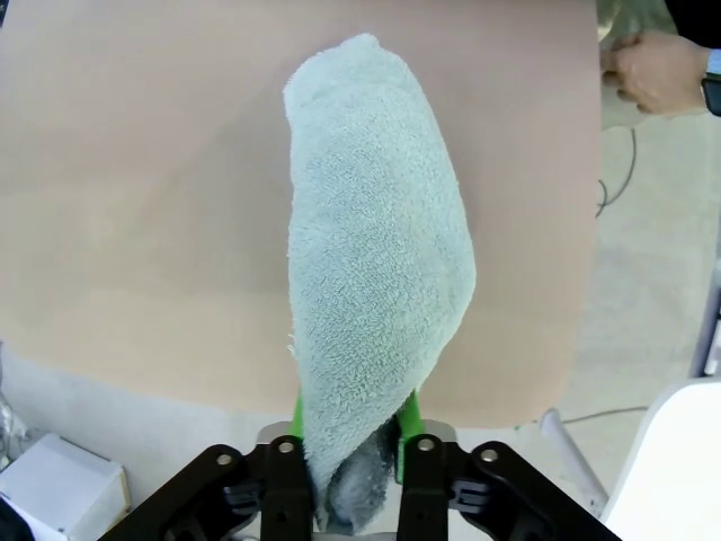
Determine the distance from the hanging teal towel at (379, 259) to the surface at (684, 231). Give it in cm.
152.1
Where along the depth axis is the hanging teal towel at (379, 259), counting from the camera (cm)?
13.2
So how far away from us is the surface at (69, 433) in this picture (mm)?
1456
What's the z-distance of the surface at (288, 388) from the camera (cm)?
31.4
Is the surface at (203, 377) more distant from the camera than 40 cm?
No
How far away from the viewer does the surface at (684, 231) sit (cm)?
112.4
